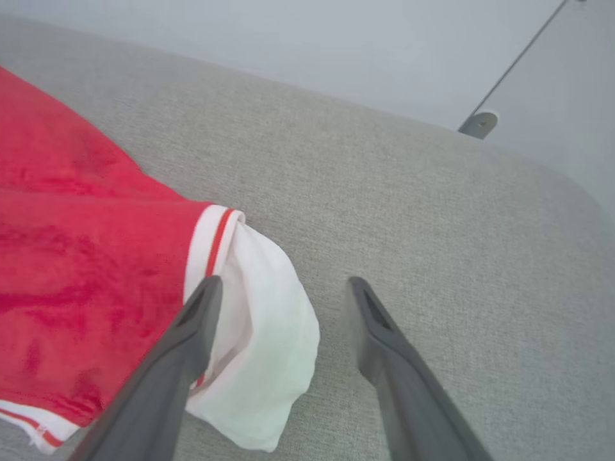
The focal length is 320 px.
Please compare point x=159, y=324 and point x=574, y=423 and say which is nearer to the camera.
Point x=159, y=324.
Please compare point x=430, y=131 and point x=438, y=234 and say which is nearer to the camera.
Point x=438, y=234.
How far does point x=177, y=89 lie from the point of view of this shot?
Around 28.5cm.
How far back from the lens is point x=129, y=57?
Around 30.1cm.
How far off is point x=207, y=113 from whoever took this picture?
Around 27.4cm.
how far is point x=574, y=423 from point x=159, y=324 in real life
Around 28.1cm.
